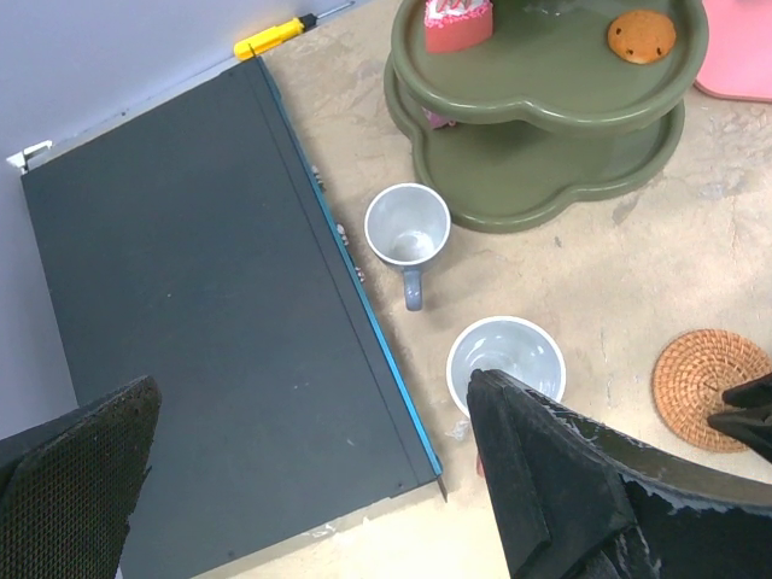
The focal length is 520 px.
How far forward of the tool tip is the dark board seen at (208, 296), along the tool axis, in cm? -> 24 cm from the fingertips.
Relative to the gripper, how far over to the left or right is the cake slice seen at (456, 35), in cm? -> 9 cm to the right to line up with the cake slice seen at (456, 35).
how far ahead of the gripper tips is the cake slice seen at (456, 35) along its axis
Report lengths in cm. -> About 31 cm.
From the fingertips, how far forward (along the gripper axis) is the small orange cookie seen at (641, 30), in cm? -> The small orange cookie seen at (641, 30) is 29 cm ahead.
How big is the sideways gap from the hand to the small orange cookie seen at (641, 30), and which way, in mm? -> Looks like 210 mm to the right.
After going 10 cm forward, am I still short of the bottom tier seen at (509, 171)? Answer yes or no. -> yes
